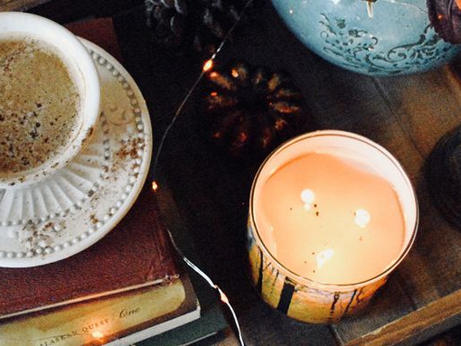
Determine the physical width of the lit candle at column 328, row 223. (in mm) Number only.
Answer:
99
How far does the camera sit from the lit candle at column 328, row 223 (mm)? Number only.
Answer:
648
